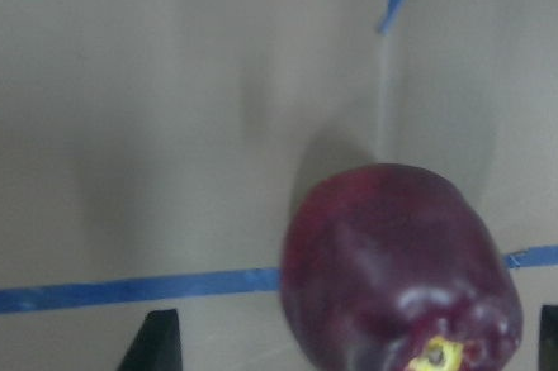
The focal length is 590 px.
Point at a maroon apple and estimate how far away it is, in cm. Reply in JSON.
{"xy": [401, 304], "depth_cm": 17.8}
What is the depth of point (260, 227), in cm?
21.6
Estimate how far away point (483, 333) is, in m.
0.179
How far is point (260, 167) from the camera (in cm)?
21.1
